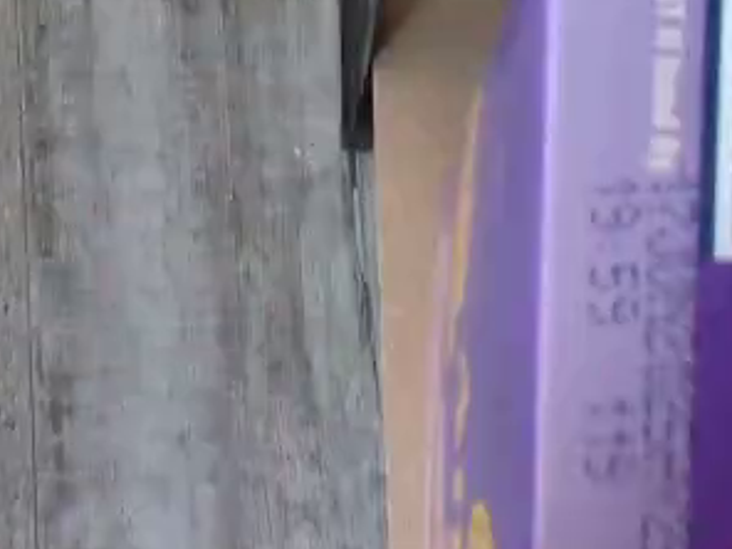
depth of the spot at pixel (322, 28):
16 in
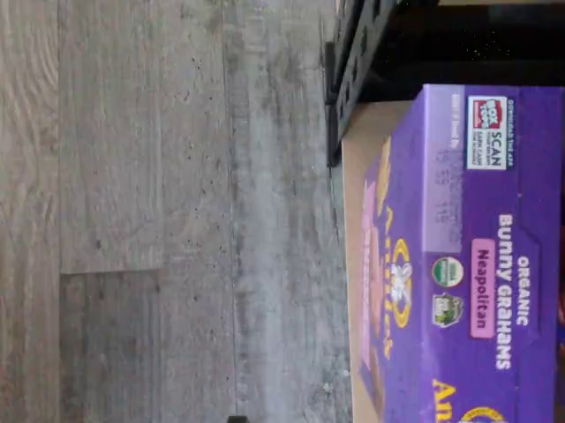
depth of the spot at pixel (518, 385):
7 in
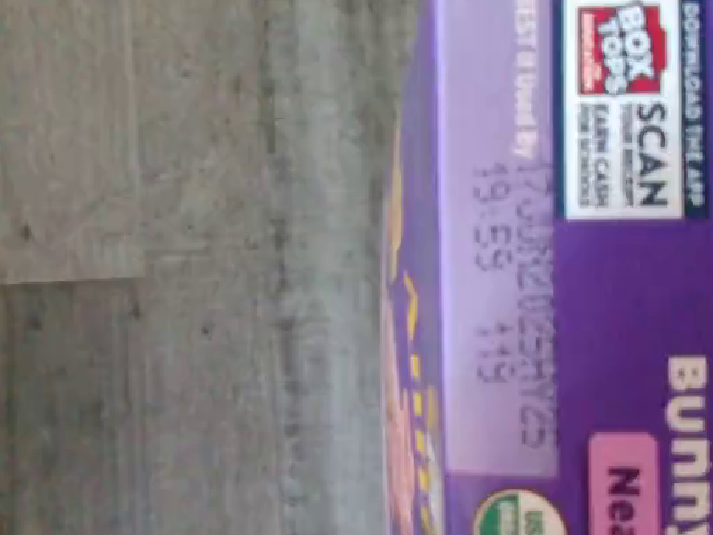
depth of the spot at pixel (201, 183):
15 in
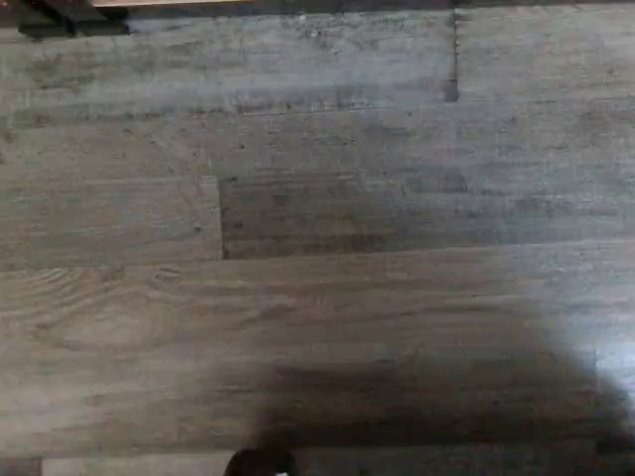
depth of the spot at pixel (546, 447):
24 in
